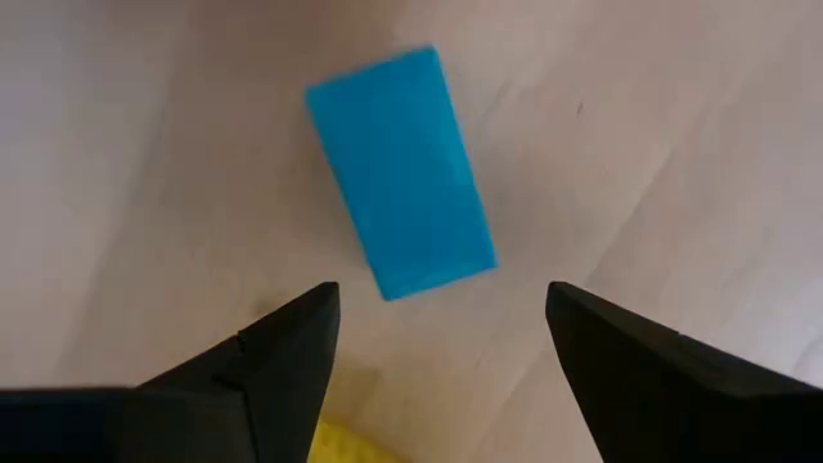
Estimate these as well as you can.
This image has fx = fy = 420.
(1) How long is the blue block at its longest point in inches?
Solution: 2.4 inches
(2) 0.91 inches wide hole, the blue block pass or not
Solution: no
